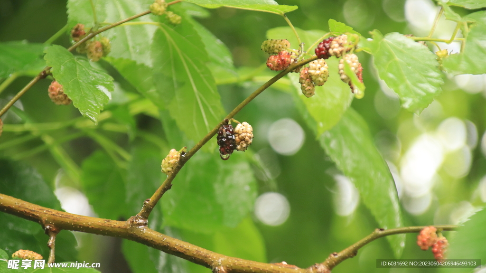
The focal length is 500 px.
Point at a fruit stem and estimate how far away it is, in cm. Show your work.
Position in the image: (292, 27)
Opposite edges: (283, 14), (301, 42)
Size in the image = √((301 − 283)² + (42 − 14)²) = 33 px
Physical size ≈ 2.0 cm
Depth = focal length × physical size / size in the image = 500 × 2.0 / 33 = 30.3 cm
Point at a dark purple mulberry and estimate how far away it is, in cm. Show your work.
Position in the image: (226, 141)
Opposite edges: (225, 160), (226, 124)
Size in the image = √((226 − 225)² + (160 − 124)²) = 36 px
Physical size ≈ 1.8 cm
Depth = focal length × physical size / size in the image = 500 × 1.8 / 36 = 25.0 cm
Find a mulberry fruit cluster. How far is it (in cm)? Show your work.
Position in the image: (354, 69)
Opposite edges: (348, 54), (353, 92)
Size in the image = √((353 − 348)² + (92 − 54)²) = 38 px
Physical size ≈ 1.9 cm
Depth = focal length × physical size / size in the image = 500 × 1.9 / 38 = 25.0 cm
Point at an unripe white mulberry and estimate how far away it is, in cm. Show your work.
Position in the image: (26, 255)
Opposite edges: (12, 254), (42, 256)
Size in the image = √((42 − 12)² + (256 − 254)²) = 30 px
Physical size ≈ 1.7 cm
Depth = focal length × physical size / size in the image = 500 × 1.7 / 30 = 28.3 cm
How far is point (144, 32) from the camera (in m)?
0.38
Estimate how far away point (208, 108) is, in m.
0.34
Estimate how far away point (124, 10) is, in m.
0.37
